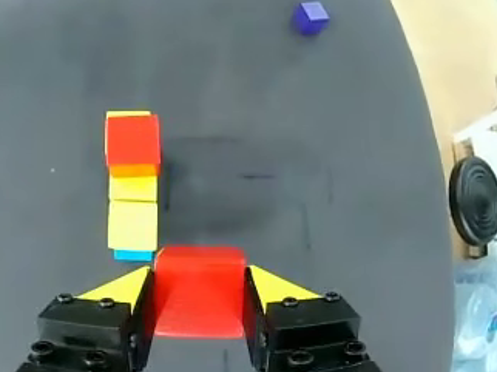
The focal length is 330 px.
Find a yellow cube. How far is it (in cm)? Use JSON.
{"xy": [133, 226], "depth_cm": 19.2}
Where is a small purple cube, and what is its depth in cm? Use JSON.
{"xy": [312, 17], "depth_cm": 35.5}
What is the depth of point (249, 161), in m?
0.31
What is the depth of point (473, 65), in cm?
153.4
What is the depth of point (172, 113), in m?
0.32
